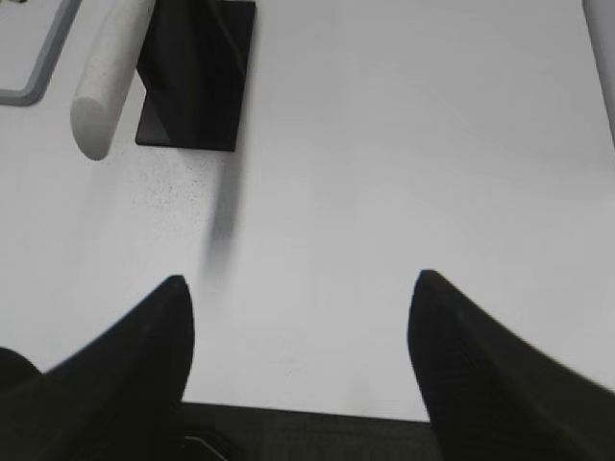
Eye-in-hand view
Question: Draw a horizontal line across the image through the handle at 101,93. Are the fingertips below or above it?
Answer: The fingertips appear below the handle at 101,93 in the image.

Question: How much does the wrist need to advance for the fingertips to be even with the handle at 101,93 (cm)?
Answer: Around 12.1 centimetres forward.

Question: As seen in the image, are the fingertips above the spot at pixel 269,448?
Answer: Yes.

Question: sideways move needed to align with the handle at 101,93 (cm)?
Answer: 9.0 centimetres left, more or less.

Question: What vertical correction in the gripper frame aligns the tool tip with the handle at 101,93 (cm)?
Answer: Shift 3.3 centimetres up.

